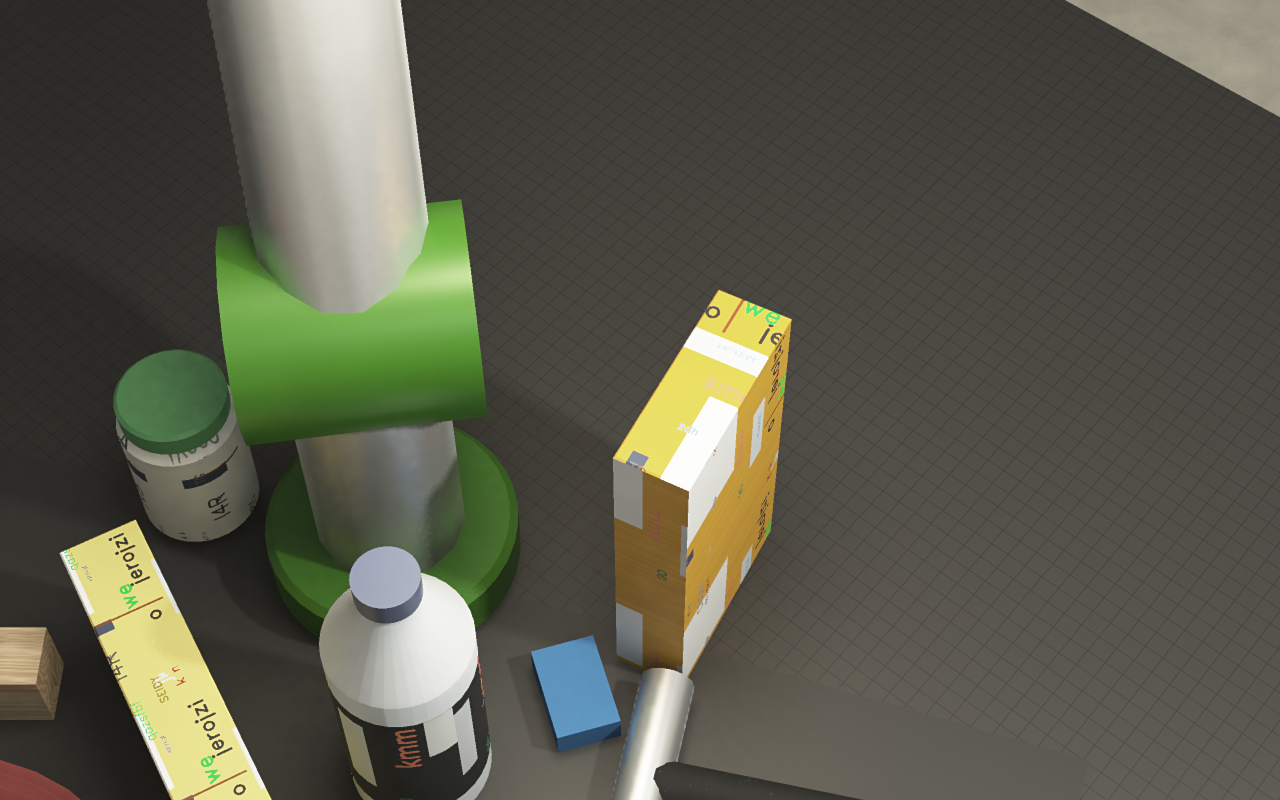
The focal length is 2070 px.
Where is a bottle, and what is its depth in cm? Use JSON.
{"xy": [406, 682], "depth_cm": 88.9}
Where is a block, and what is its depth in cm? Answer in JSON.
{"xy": [576, 694], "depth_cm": 101.6}
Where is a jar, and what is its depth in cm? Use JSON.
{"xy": [185, 445], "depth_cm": 101.2}
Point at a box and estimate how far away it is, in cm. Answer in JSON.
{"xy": [698, 484], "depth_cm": 89.6}
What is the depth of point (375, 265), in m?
0.862
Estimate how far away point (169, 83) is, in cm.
127.4
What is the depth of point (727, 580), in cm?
103.5
